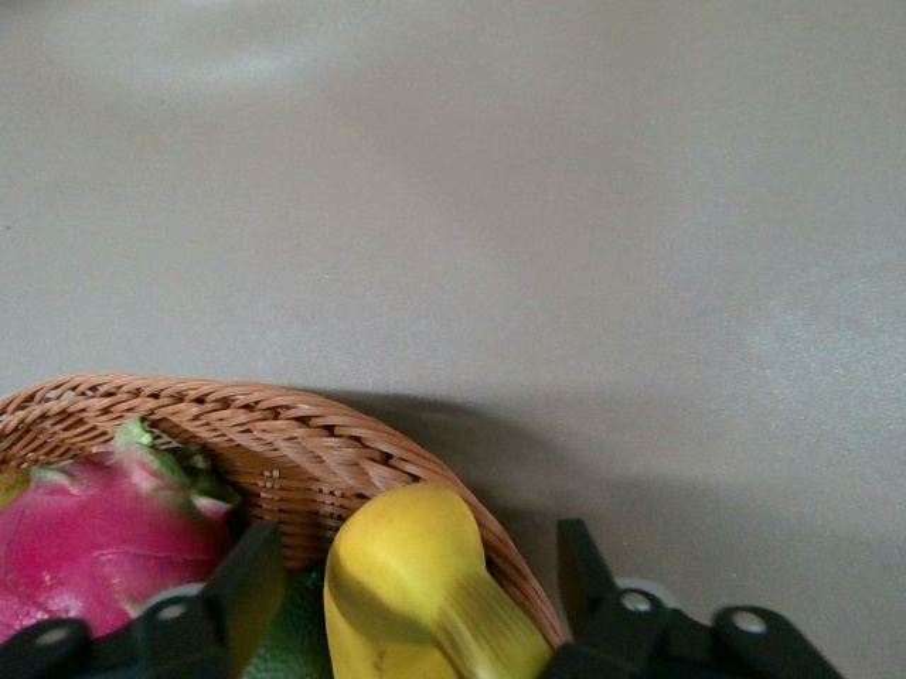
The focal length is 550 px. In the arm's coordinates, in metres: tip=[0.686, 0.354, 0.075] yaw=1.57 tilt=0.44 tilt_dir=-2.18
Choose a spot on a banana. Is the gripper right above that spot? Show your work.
Banana: pixel (419, 589)
Going straight down, the gripper lands at: (420, 541)
Error right in the image ≈ 0.019 m
Error up in the image ≈ 0.000 m
Image right, in the arm's axes = (cos(yaw), sin(yaw)) = (cos(1.57), sin(1.57)) = (0.001, 1.000)
Image up, in the arm's axes = (-sin(yaw), cos(yaw)) = (-1.000, 0.001)
Move = error right × image right + error up × image up = 0.019 × (0.001, 1.000) + 0.000 × (-1.000, 0.001) = (0.000, 0.019) m
Goal = tip + move = (0.686, 0.354) + (0.000, 0.019) = (0.686, 0.373) m
Length of the move = √(0.000² + 0.019²) = 0.019 m
Lined up (within 0.02 m)? 0.019 < 0.02, so yes
